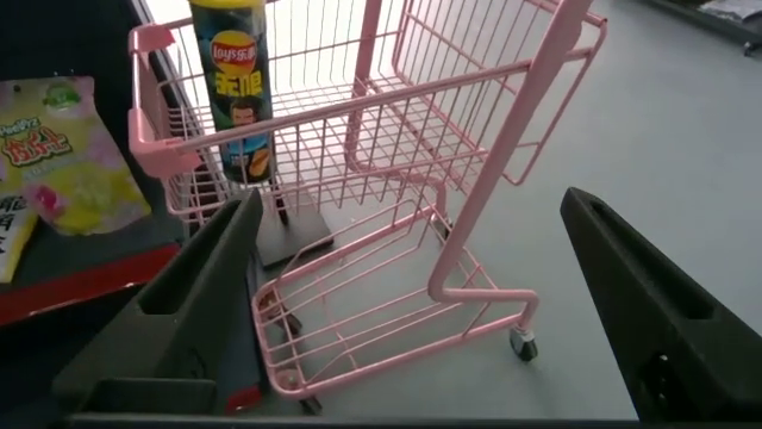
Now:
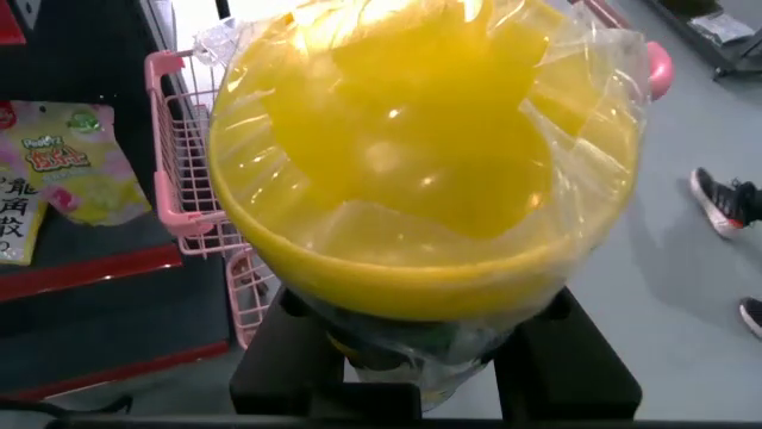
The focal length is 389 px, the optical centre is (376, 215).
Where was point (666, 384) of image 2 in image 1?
out of view
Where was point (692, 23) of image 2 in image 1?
[702, 8]
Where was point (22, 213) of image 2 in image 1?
[6, 229]
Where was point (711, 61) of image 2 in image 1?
[736, 38]
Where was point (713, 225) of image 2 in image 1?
out of view
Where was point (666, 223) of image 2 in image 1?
[743, 200]
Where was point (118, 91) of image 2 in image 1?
[115, 101]
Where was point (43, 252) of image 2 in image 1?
[27, 270]
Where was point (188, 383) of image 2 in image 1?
out of view
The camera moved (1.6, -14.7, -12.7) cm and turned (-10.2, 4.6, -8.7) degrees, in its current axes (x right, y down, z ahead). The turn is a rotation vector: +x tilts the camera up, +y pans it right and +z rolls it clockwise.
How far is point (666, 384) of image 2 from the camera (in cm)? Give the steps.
Same point in image 1: out of view, so can't triangulate
Depth ≈ 122.0 cm
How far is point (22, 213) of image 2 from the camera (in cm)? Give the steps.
Same point in image 1: (6, 229)
Lens distortion: small
Without the rotation = (6, 229) rotated by (10.2, -4.6, 8.7) degrees = (-61, 92)
Disparity in y = 92 - 213 = -121 px
Pixels from centre = 92 - 215 = -123 px
Depth = (focal length × move down - pixels from centre × move ahead) / disparity = (389 × (-14.7) - (-123) × (-12.7)) / (-121) = (-5718.3 - 1562.1) / (-121) = -7280.4 / (-121) = 60.2 cm
